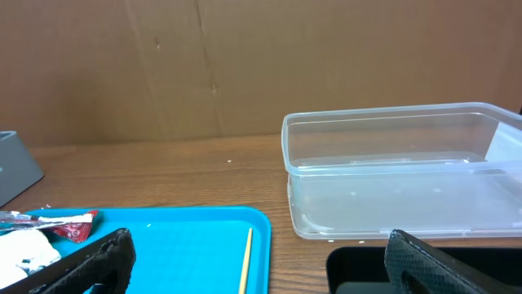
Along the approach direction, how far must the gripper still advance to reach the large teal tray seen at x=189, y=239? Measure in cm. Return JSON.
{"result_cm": 19.7}
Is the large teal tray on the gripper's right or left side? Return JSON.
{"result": "left"}
